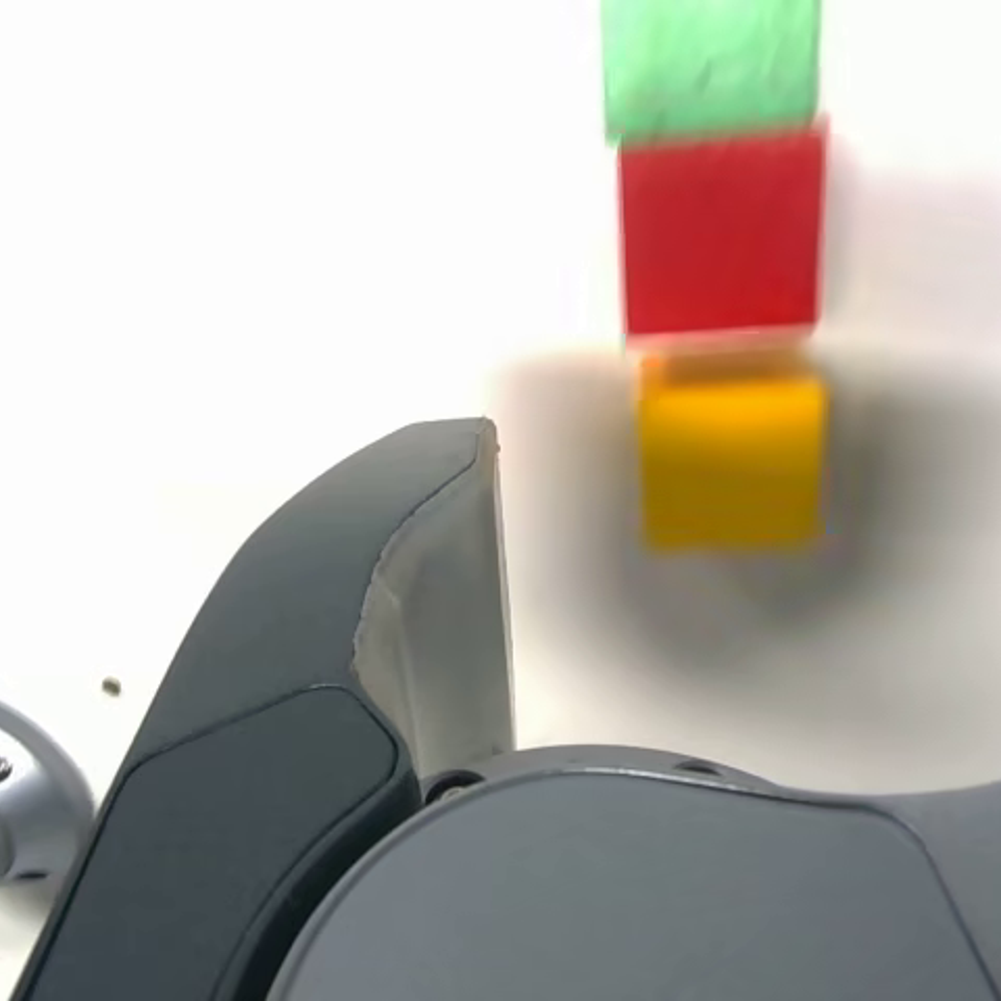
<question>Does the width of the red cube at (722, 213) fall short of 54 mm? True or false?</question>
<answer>true</answer>
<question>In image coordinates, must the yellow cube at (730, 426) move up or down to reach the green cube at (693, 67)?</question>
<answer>up</answer>
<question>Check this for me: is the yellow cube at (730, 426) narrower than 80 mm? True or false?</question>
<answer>true</answer>
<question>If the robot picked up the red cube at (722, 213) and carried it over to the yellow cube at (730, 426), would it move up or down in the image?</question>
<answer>down</answer>
